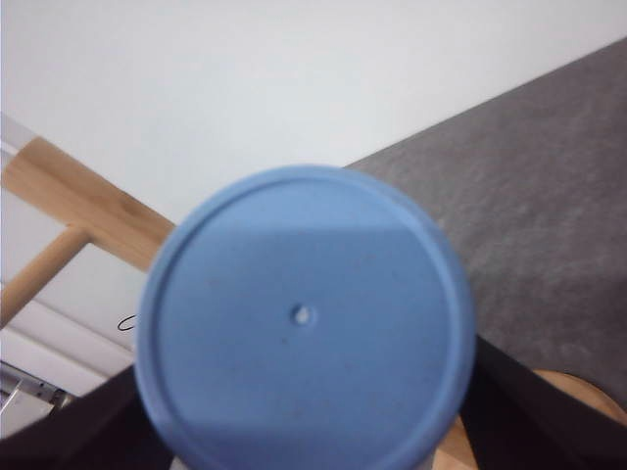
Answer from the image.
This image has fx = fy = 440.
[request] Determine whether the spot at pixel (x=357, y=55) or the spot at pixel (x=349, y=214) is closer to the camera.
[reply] The spot at pixel (x=349, y=214).
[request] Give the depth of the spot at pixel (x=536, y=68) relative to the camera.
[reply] 57.3 centimeters.
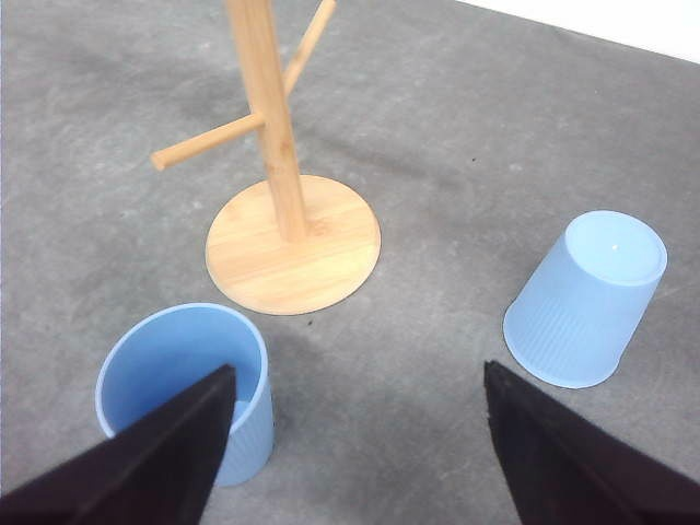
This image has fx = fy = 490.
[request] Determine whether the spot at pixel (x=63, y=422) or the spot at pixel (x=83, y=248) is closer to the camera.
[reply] The spot at pixel (x=63, y=422).
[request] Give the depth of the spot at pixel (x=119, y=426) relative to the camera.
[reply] 24.6 centimeters.
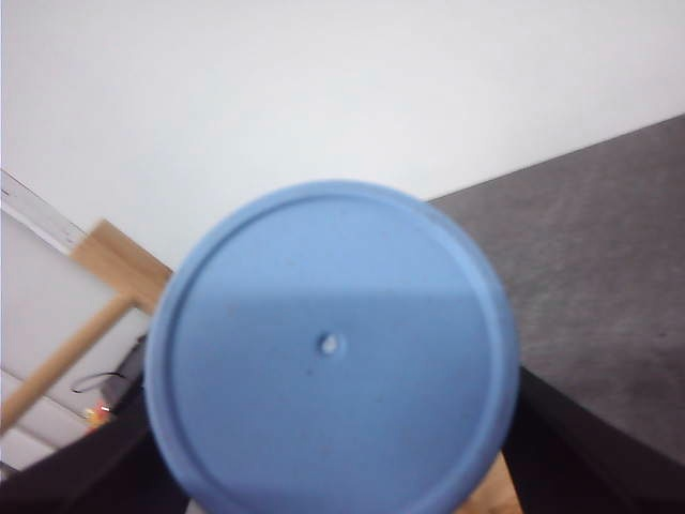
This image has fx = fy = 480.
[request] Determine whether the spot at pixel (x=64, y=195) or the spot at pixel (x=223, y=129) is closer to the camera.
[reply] The spot at pixel (x=223, y=129).
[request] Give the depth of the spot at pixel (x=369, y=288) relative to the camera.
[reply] 7.9 centimeters.
